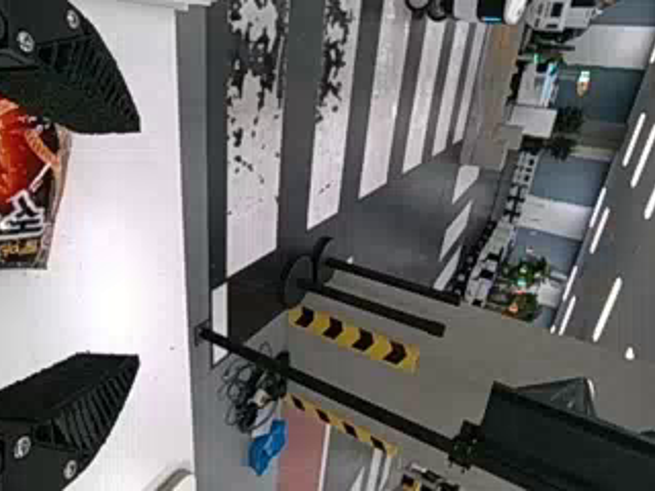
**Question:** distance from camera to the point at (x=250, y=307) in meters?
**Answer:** 2.28

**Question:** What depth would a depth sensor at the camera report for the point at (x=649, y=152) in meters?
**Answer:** 8.41

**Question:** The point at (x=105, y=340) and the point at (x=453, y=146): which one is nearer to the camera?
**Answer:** point at (x=105, y=340)

